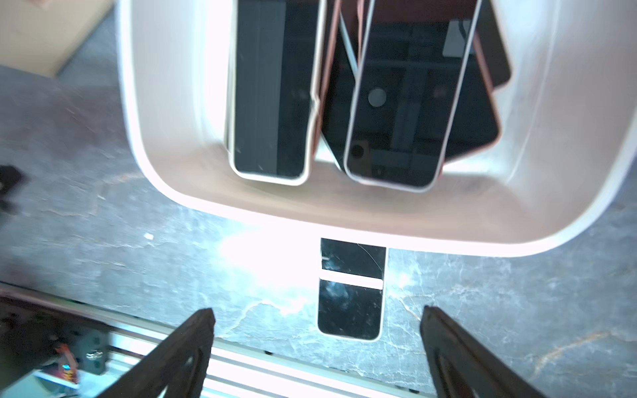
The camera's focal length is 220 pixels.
Does the TCP fall short of the shallow off-white plastic tub at x=516, y=198 after 30 centimetres along its heading? Reply YES or NO.
Answer:
NO
Hand frame: the shallow off-white plastic tub at x=516, y=198's up/down offset from the tool axis?
Answer:
Up by 0.4 centimetres
In which direction and by how much should the end effector translate sideways to align with the shallow off-white plastic tub at x=516, y=198?
Answer:
Right by 16.7 centimetres
